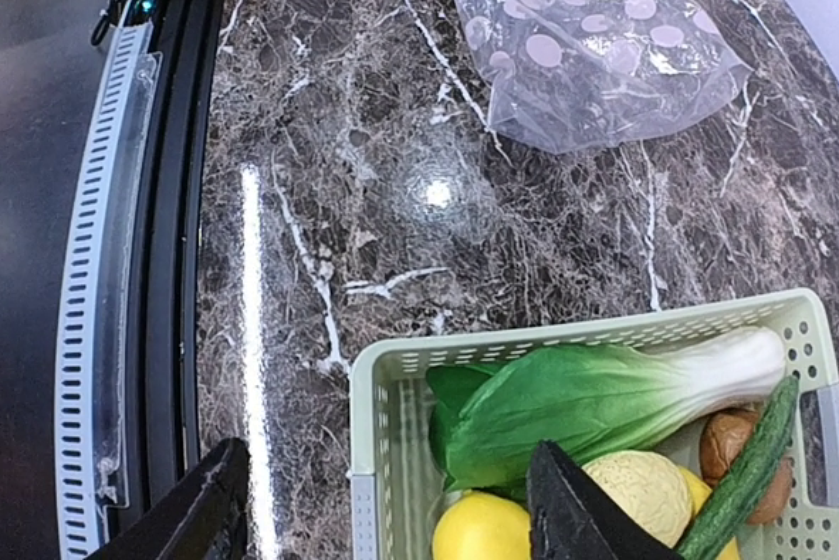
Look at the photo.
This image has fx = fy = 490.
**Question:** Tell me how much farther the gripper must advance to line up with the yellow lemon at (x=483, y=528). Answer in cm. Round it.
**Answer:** Looks like 6 cm.

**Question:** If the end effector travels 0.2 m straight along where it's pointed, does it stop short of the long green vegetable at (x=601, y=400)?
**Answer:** No

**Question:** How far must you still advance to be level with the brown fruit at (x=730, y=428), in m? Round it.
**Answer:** Still 0.09 m.

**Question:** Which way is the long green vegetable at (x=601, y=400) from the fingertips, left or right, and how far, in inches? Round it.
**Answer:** 4 in right, roughly.

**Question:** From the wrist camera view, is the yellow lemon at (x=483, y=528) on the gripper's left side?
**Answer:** No

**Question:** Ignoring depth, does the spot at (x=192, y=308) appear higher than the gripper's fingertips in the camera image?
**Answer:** Yes.

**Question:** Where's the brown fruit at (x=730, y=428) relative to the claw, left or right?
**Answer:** For the brown fruit at (x=730, y=428), it's right.

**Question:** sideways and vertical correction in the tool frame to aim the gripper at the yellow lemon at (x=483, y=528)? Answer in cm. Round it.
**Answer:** Move the gripper 5 cm right and 15 cm down.

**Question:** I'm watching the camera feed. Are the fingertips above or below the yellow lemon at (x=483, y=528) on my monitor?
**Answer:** The fingertips appear above the yellow lemon at (x=483, y=528) in the photo.

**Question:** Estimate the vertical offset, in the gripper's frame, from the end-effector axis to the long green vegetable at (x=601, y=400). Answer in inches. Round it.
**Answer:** Shift 4 in down.

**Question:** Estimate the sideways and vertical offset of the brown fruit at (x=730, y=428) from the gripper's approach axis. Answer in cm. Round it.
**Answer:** In the end effector's frame, pointing the fingers straight at the brown fruit at (x=730, y=428) calls for a shift of 21 cm right and 13 cm down.

